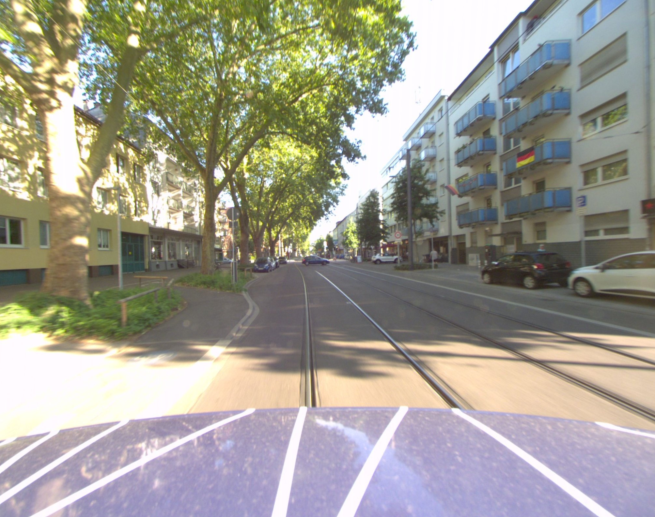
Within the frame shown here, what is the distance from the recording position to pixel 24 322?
604 centimetres

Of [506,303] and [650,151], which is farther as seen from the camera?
[650,151]

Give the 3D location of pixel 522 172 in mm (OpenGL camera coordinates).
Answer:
(12914, 5745, -21003)

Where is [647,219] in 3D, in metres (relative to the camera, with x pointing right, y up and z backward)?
(13.86, 1.68, -14.20)

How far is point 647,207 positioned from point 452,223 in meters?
18.2

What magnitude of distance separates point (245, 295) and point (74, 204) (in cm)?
723

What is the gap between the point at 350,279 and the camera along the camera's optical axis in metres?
20.2

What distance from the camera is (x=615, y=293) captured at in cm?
911

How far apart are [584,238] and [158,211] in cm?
3718

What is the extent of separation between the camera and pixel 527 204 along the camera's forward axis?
64.1 ft

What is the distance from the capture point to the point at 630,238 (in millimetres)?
15017

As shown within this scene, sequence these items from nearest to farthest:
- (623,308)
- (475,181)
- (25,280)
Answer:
(623,308) < (25,280) < (475,181)

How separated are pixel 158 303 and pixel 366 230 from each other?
39920 millimetres

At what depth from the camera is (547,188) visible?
19701 mm

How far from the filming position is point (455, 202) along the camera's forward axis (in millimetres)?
31148

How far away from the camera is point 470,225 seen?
28.1 meters

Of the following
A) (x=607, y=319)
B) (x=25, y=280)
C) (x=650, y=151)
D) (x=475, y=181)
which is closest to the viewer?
(x=607, y=319)

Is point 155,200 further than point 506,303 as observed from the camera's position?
Yes

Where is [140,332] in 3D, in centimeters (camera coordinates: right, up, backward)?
(-421, -165, -631)

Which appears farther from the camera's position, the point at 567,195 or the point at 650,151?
the point at 567,195

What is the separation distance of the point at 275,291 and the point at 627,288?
11869 mm

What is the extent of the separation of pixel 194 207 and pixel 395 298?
39432 mm

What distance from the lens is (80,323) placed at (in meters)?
6.26
